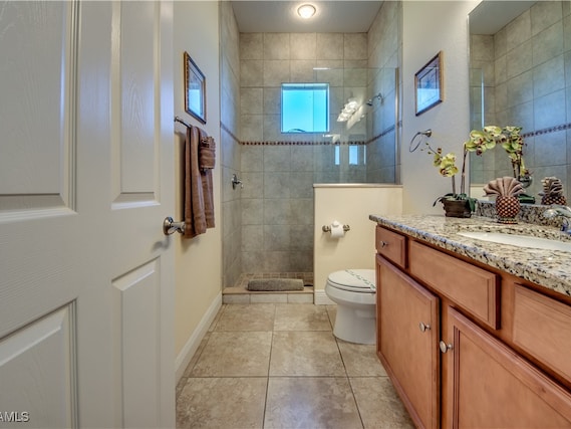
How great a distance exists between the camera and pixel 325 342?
5.91 ft

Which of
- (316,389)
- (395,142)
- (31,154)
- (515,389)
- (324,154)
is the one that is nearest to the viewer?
(31,154)

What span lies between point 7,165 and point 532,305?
3.05ft

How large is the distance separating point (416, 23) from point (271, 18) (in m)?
1.52

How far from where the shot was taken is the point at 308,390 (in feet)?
4.44

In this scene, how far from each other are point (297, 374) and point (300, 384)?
77mm

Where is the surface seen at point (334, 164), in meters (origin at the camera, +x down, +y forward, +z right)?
(-0.53, 2.85, 0.52)

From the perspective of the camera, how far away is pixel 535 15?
116cm

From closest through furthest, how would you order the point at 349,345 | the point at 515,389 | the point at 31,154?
the point at 31,154
the point at 515,389
the point at 349,345

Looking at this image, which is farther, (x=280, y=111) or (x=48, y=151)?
(x=280, y=111)

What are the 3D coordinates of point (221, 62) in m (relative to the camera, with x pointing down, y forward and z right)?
(-1.32, 2.31, -0.56)

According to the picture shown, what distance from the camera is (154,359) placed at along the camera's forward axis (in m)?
0.78

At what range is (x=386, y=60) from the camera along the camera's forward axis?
2.60 m

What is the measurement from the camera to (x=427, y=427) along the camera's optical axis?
3.02 feet

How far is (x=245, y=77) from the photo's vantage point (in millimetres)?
3122

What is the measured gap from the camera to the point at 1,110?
358 millimetres

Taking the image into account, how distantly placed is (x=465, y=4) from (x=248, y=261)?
2.84 meters

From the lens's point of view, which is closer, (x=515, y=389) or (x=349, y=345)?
(x=515, y=389)

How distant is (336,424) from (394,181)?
1916 mm

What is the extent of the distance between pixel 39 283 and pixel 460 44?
2245 millimetres

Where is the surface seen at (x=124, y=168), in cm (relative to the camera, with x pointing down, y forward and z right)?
(-11, 65, -40)

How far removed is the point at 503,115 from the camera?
52.6 inches

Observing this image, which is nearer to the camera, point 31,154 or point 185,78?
point 31,154
